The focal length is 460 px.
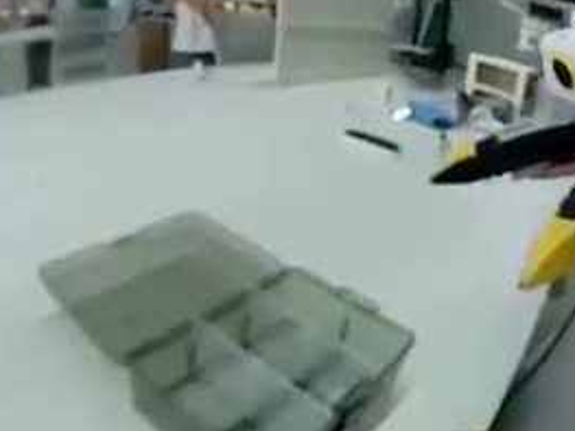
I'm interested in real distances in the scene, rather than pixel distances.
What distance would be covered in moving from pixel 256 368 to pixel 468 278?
317 millimetres

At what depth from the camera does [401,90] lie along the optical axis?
4.953 feet

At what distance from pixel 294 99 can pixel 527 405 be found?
3.156ft

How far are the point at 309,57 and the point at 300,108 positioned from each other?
1.162 feet

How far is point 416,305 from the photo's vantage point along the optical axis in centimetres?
42.8

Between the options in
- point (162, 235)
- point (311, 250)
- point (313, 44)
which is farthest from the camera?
point (313, 44)

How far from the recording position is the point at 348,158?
2.571 ft

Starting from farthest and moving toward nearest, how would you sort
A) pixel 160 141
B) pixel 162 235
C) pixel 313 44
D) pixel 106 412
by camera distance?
1. pixel 313 44
2. pixel 160 141
3. pixel 162 235
4. pixel 106 412

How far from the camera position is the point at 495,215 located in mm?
660

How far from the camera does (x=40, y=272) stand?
31.2cm

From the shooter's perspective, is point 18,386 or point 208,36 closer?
point 18,386

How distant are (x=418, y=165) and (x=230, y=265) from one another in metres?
0.535

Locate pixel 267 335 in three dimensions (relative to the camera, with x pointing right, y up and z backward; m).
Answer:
(-0.012, -0.086, -0.328)

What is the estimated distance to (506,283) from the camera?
1.604 feet

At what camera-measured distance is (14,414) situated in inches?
9.53

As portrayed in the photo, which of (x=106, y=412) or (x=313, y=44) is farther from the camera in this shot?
(x=313, y=44)

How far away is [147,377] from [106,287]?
0.353 feet

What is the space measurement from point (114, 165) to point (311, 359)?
45.8cm

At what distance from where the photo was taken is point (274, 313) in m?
0.322

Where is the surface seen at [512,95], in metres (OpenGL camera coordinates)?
(0.682, 0.349, -1.226)

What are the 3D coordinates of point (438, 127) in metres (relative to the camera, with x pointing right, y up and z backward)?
(0.385, 0.216, -1.110)

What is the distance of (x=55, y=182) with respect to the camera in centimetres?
56.2

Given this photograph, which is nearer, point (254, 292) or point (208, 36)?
point (254, 292)
